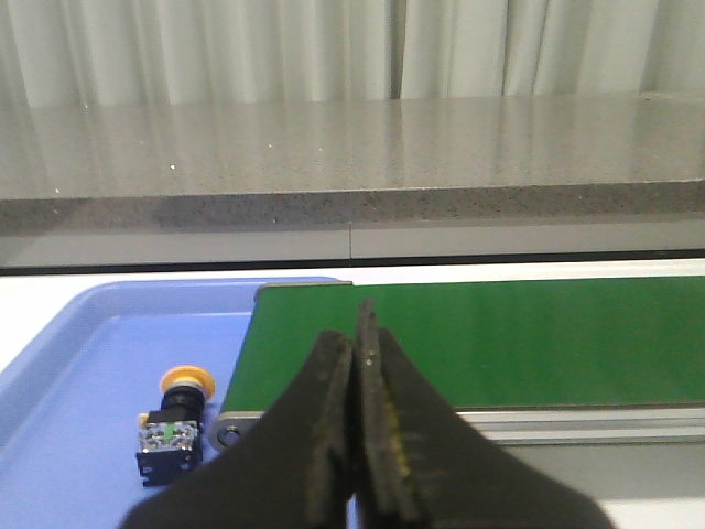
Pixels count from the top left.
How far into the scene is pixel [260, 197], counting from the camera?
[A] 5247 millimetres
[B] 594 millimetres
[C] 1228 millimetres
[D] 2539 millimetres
B

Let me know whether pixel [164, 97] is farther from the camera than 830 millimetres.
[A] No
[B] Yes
B

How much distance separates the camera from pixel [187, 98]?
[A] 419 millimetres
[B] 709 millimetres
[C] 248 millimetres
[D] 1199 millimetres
D

